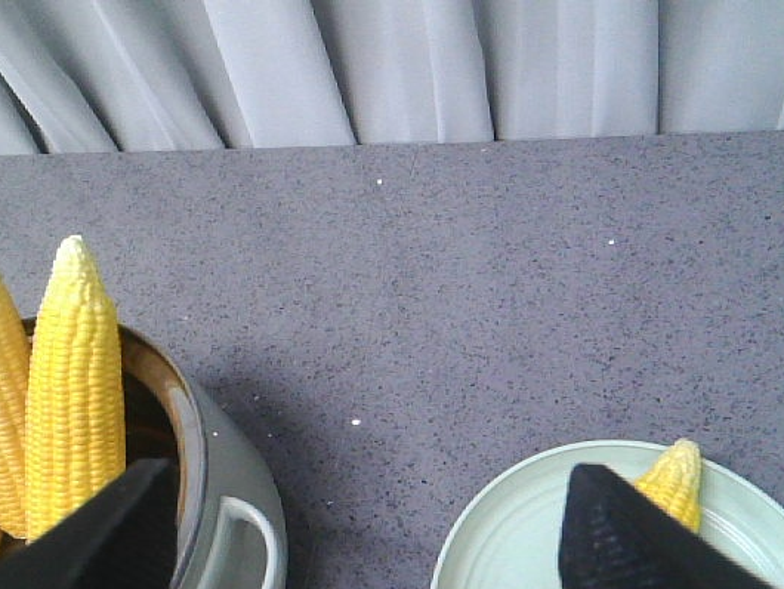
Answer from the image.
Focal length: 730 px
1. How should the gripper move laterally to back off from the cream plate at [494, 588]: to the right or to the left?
left
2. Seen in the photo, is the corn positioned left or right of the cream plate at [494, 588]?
left
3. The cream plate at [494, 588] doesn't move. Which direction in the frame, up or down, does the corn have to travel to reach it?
down
